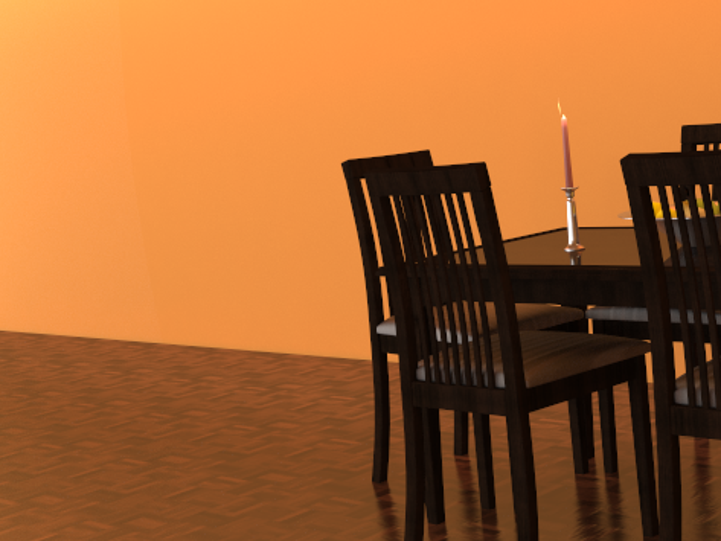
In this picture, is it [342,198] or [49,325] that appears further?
[49,325]

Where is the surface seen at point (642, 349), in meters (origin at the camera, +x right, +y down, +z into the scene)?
(0.56, 0.16, 2.72)

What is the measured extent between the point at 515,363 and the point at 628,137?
71.2 inches

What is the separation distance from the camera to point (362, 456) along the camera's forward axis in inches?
143

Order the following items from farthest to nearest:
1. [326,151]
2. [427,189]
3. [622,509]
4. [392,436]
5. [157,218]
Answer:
[157,218], [326,151], [392,436], [622,509], [427,189]

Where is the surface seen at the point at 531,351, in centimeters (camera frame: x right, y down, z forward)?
(33, 16, 264)

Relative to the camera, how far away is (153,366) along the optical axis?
5334 mm

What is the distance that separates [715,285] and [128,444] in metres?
2.14

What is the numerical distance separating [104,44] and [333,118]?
143 centimetres

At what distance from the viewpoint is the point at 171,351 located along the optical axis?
5665mm

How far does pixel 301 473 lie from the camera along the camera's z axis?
352 centimetres

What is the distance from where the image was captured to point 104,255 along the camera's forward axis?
6.10 m

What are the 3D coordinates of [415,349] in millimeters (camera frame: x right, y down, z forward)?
(108, 156, 2681)

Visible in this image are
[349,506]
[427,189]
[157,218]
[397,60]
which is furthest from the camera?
[157,218]

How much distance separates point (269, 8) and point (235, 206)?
2.68 feet

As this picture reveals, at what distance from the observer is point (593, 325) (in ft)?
10.6

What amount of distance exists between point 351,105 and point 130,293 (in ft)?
5.39

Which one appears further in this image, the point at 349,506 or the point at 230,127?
the point at 230,127

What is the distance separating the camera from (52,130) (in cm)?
624

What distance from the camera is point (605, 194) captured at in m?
4.21

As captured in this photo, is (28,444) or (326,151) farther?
(326,151)

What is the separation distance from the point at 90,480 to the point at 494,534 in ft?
4.14

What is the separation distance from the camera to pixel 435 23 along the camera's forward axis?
4577 millimetres
